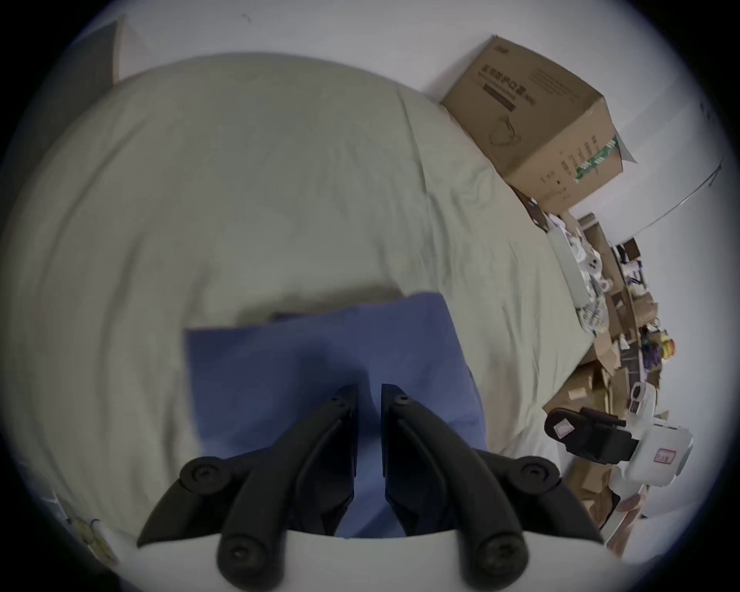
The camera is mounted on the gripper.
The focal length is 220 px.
Let me know the depth of the surface at (507, 220). [metres] -> 0.411
Need to know if the surface at (243, 219) is further from the camera than the surface at (289, 111). True or false? -> false
between the surface at (346, 276) and the surface at (391, 228) which is further from camera -> surface at (391, 228)
Pick the nearer of the surface at (510, 302) and the surface at (219, 218). -> surface at (219, 218)
Distance between the surface at (507, 220) and the surface at (510, 302) please
[metres] -> 0.235
